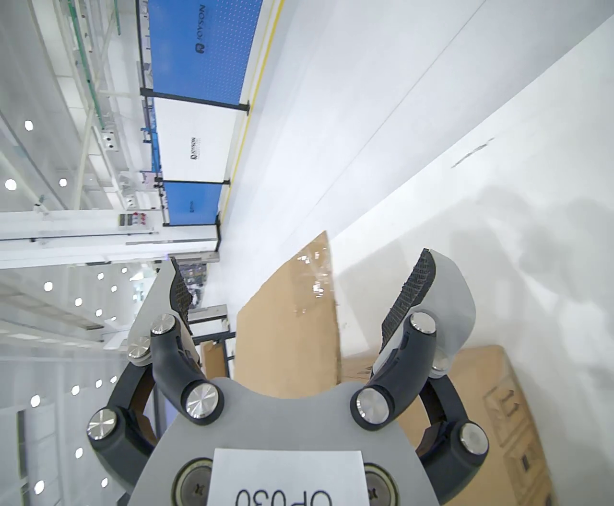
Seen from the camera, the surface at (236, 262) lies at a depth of 3.78 m.
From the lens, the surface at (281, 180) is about 2.10 m away.
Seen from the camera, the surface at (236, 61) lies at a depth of 2.31 m.
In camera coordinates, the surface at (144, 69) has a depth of 2.19 m.
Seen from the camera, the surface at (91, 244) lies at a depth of 3.75 m.
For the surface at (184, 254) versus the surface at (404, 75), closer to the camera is the surface at (404, 75).
